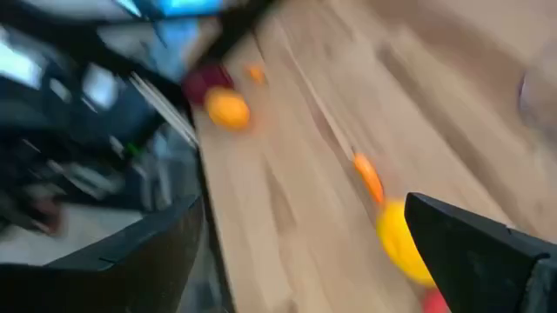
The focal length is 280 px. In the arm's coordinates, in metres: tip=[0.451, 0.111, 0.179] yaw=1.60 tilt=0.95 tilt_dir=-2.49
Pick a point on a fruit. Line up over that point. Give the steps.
Fruit: pixel (400, 239)
Going straight down, the gripper lands at: (433, 237)
Gap right in the picture: about -0.013 m
Gap up in the picture: about -0.005 m
Picture right, in the arm's axes = (cos(yaw), sin(yaw)) = (cos(1.60), sin(1.60)) = (-0.029, 1.000)
Picture up, in the arm's axes = (-sin(yaw), cos(yaw)) = (-1.000, -0.029)
Move = gap right * picture right + gap up * picture up = -0.013 * (-0.029, 1.000) + (-0.005) * (-1.000, -0.029) = (0.005, -0.013) m
Target = tip + move = (0.451, 0.111) + (0.005, -0.013) = (0.456, 0.098) m
Length of the move = sqrt(0.005^2 + (-0.013)^2) = 0.014 m
Lined up to begin with (within 0.02 m)? 0.014 < 0.02, so yes
